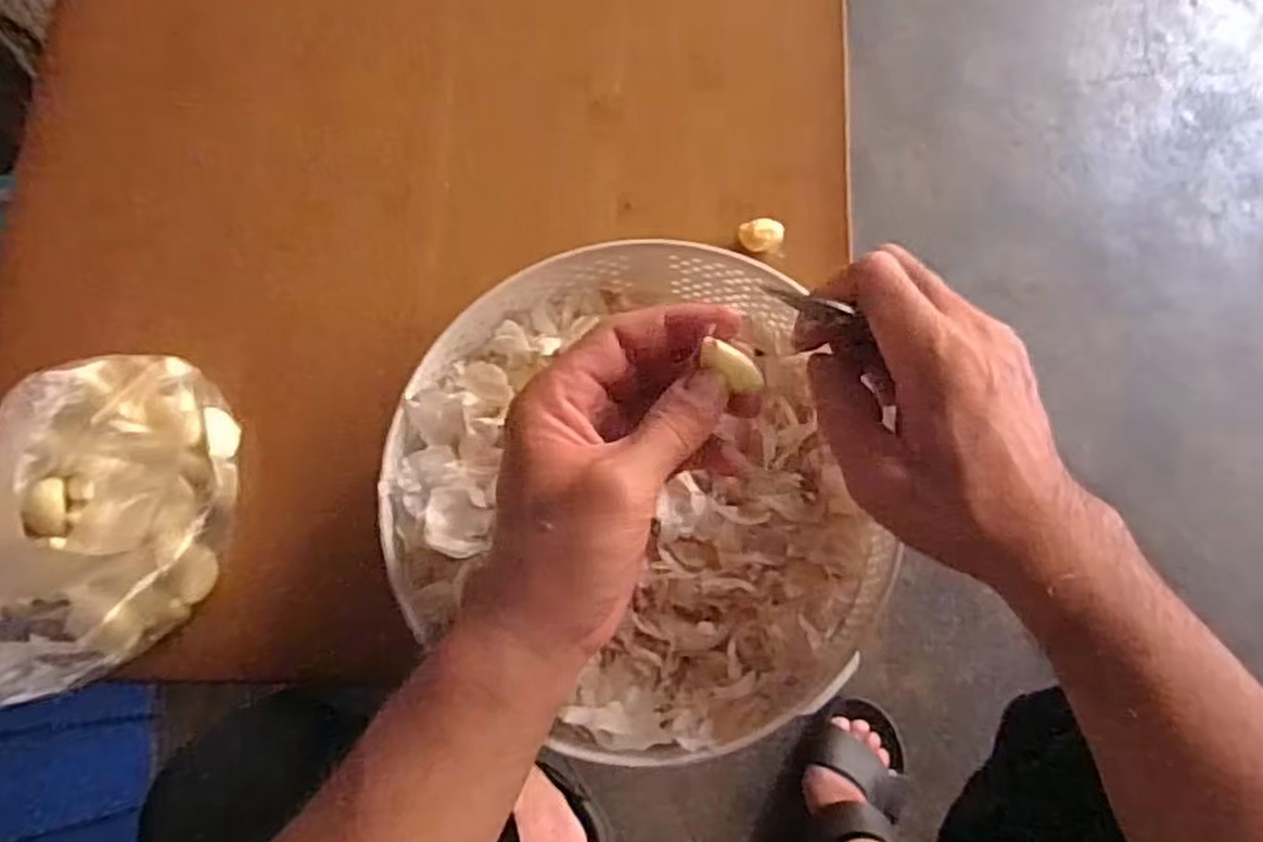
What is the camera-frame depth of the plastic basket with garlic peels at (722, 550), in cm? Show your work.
Opposite edges: (636, 241), (636, 767)
Real span across the view ≈ 25.1 cm
Apparent span = 767 - 241 = 526 px
Focal length ≈ 810 px
Depth = focal length × real span / apparent span = 810 × 25.1 / 526 = 38.7 cm
